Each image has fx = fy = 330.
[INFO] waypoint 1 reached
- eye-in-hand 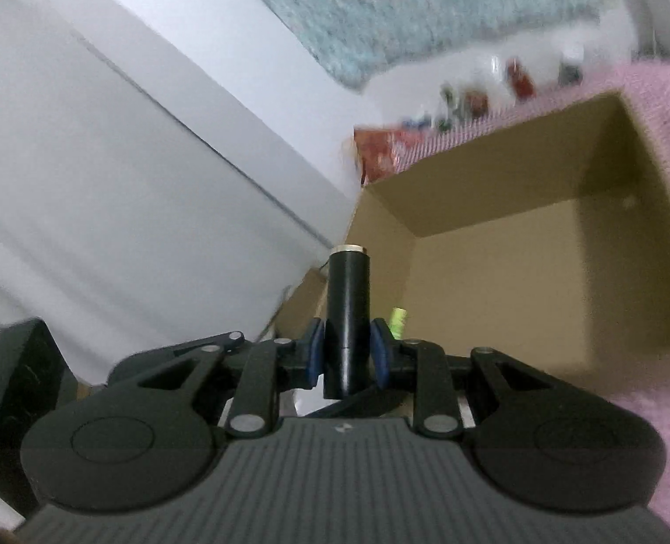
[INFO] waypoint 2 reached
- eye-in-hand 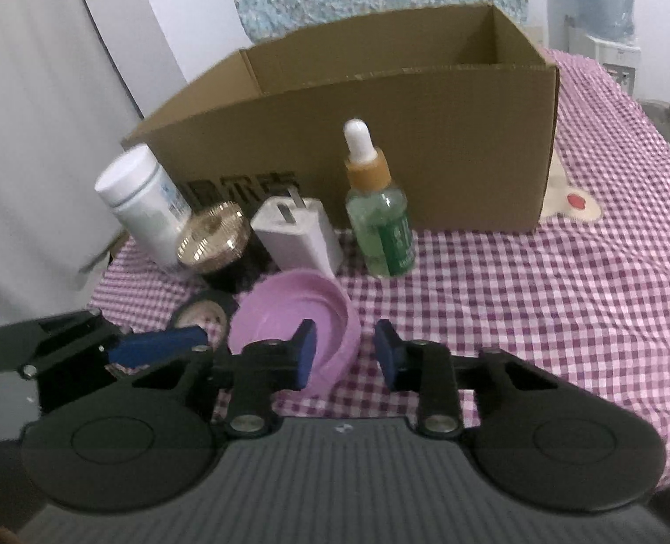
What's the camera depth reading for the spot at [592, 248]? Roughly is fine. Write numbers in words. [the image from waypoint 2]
sixteen centimetres
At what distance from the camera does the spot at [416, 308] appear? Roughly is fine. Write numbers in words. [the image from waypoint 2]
eighteen centimetres
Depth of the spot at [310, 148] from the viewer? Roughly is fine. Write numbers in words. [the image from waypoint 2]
eighteen centimetres
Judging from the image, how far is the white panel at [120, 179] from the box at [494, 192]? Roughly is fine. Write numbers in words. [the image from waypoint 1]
one hundred seventeen centimetres
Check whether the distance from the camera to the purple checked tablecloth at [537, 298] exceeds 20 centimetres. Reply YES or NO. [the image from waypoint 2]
NO
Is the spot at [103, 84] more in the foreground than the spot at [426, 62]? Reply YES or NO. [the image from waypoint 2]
NO
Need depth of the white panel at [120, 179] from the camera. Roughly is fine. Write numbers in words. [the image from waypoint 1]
ninety-seven centimetres
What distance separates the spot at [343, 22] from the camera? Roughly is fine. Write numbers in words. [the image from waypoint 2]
twenty-nine centimetres
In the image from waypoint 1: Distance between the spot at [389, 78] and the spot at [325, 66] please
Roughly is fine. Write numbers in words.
thirty centimetres
